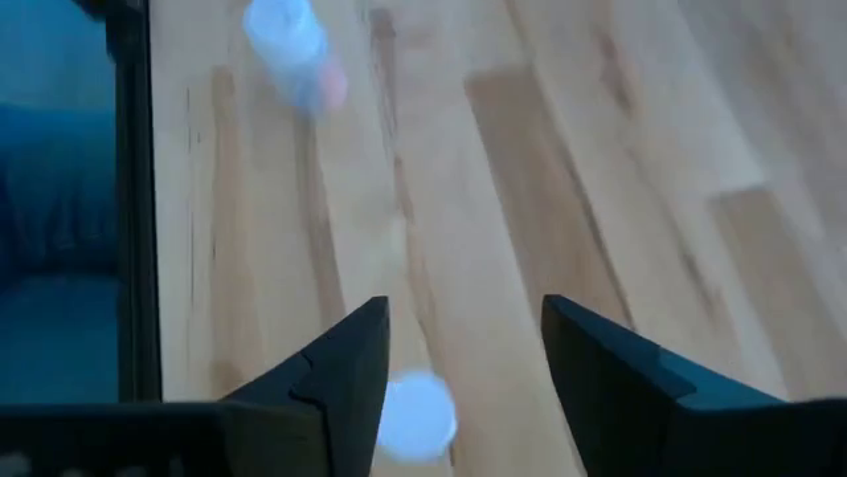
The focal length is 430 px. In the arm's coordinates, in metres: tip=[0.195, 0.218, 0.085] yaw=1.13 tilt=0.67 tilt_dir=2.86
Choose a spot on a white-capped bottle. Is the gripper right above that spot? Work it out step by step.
White-capped bottle: pixel (417, 420)
Where the gripper would land: (479, 340)
Offset right in the picture: about -0.029 m
Offset up in the picture: about -0.036 m
Picture right, in the arm's axes = (cos(yaw), sin(yaw)) = (cos(1.13), sin(1.13)) = (0.427, 0.904)
Picture up, in the arm's axes = (-sin(yaw), cos(yaw)) = (-0.904, 0.427)
Move = offset right * picture right + offset up * picture up = -0.029 * (0.427, 0.904) + (-0.036) * (-0.904, 0.427) = (0.020, -0.042) m
Goal = tip + move = (0.195, 0.218) + (0.020, -0.042) = (0.215, 0.176) m
Distance to move = sqrt(0.020^2 + (-0.042)^2) = 0.047 m
Lined up (within 0.02 m)? 0.047 >= 0.02, so no
